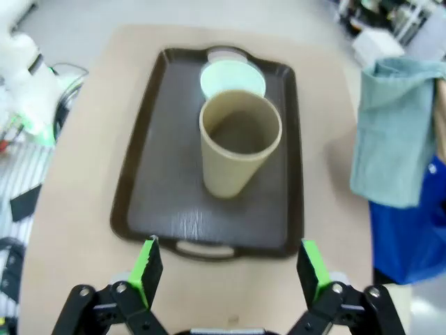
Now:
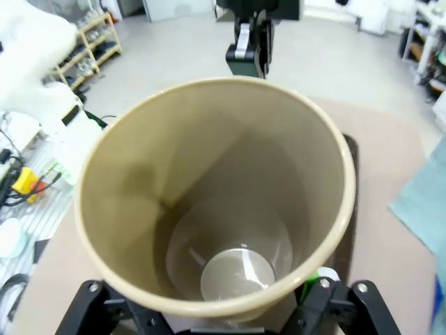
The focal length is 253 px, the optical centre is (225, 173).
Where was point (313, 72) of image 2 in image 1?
[234, 10]
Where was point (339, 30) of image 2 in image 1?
out of view
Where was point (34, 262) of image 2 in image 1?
[14, 220]
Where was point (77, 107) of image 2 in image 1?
[39, 56]
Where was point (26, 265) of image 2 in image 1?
[5, 228]
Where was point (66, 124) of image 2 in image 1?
[32, 74]
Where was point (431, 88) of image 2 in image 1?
[350, 27]
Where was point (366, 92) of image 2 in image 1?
[286, 28]
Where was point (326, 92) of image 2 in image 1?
[248, 28]
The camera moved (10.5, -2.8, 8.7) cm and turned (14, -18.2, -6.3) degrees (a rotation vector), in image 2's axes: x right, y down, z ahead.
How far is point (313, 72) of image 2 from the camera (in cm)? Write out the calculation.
Match in image 1: (234, 10)
Lens distortion: too large to triangulate
Estimated depth ~ 209.8 cm
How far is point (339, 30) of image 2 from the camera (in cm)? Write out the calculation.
Match in image 1: out of view, so can't triangulate
Estimated depth ~ 271.1 cm
